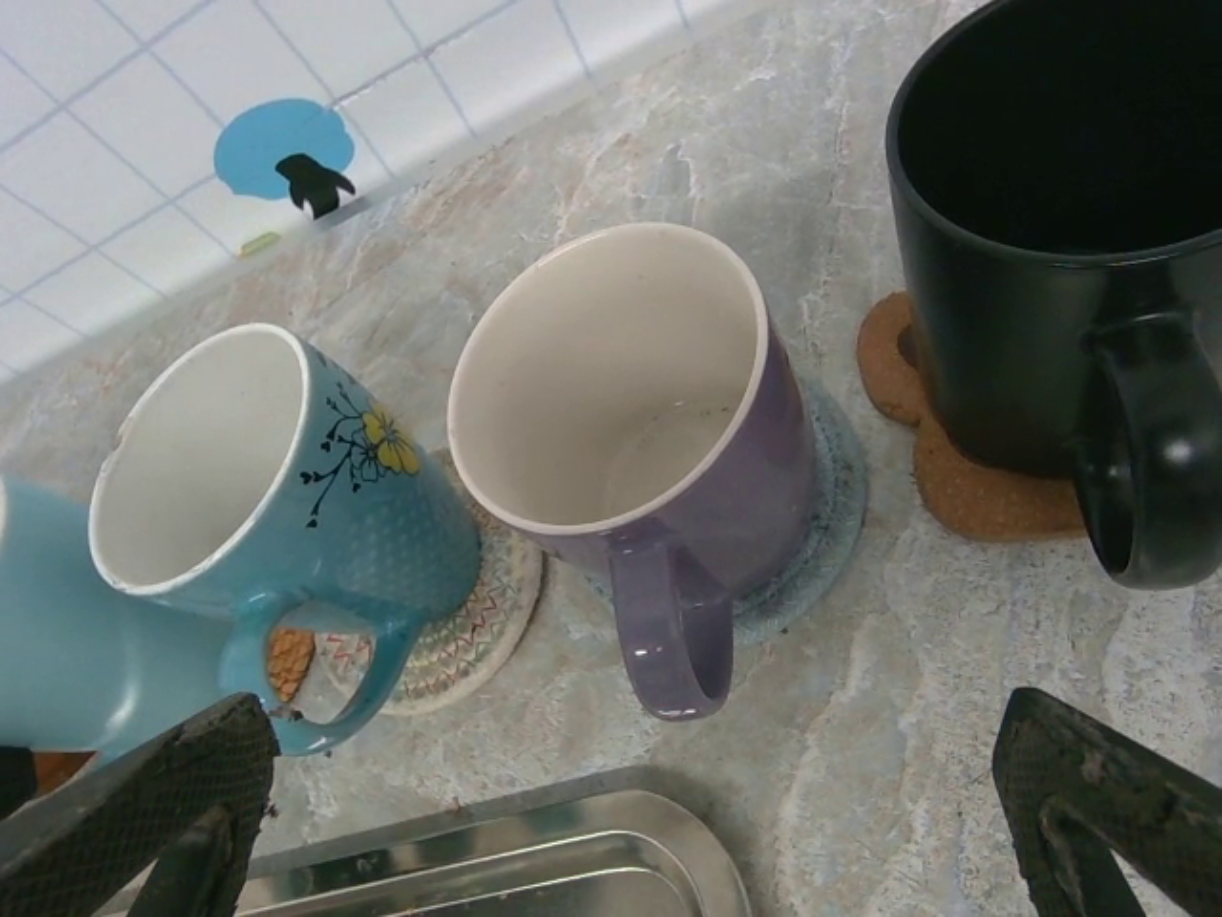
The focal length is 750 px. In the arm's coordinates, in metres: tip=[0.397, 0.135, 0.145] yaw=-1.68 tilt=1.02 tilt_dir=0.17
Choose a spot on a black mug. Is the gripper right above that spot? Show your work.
Black mug: pixel (1041, 230)
Where the gripper would land: (835, 805)
Error right in the picture ≈ 0.087 m
Error up in the picture ≈ 0.150 m
Picture right, in the arm's axes = (cos(yaw), sin(yaw)) = (cos(-1.68), sin(-1.68)) = (-0.109, -0.994)
Picture up, in the arm's axes = (-sin(yaw), cos(yaw)) = (0.994, -0.109)
Move = error right × picture right + error up × picture up = 0.087 × (-0.109, -0.994) + 0.150 × (0.994, -0.109) = (0.140, -0.103) m
Goal = tip + move = (0.397, 0.135) + (0.140, -0.103) = (0.537, 0.032) m
Length of the move = √(0.140² + (-0.103)²) = 0.174 m
Lined up (within 0.02 m)? 0.174 ≥ 0.02, so no
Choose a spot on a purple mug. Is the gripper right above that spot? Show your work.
Purple mug: pixel (632, 442)
Where the gripper would land: (835, 805)
Error right in the picture ≈ -0.051 m
Error up in the picture ≈ 0.116 m
Picture right, in the arm's axes = (cos(yaw), sin(yaw)) = (cos(-1.68), sin(-1.68)) = (-0.109, -0.994)
Picture up, in the arm's axes = (-sin(yaw), cos(yaw)) = (0.994, -0.109)
Move = error right × picture right + error up × picture up = -0.051 × (-0.109, -0.994) + 0.116 × (0.994, -0.109) = (0.121, 0.038) m
Goal = tip + move = (0.397, 0.135) + (0.121, 0.038) = (0.518, 0.173) m
Length of the move = √(0.121² + 0.038²) = 0.127 m
Lined up (within 0.02 m)? 0.127 ≥ 0.02, so no
